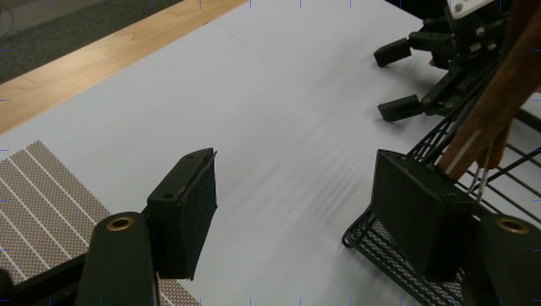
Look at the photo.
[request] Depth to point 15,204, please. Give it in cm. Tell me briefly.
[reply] It's 21.1 cm away.
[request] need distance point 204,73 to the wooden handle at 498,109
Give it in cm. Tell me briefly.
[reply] My estimate is 27.6 cm.
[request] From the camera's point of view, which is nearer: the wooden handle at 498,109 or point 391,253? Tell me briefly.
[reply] The wooden handle at 498,109, it seems.
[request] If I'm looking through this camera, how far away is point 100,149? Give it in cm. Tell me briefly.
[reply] Its depth is about 24.4 cm.
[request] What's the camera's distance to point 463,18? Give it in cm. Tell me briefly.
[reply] It's roughly 23.4 cm from the lens.
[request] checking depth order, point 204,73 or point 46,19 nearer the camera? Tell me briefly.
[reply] Point 204,73 sits closer.
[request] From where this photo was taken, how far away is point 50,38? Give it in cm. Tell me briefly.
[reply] Point 50,38 sits about 122.9 cm away.
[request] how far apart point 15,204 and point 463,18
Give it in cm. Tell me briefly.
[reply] approx 39.3 cm
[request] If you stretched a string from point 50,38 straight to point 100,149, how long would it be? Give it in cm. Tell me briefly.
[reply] Around 138.8 cm.
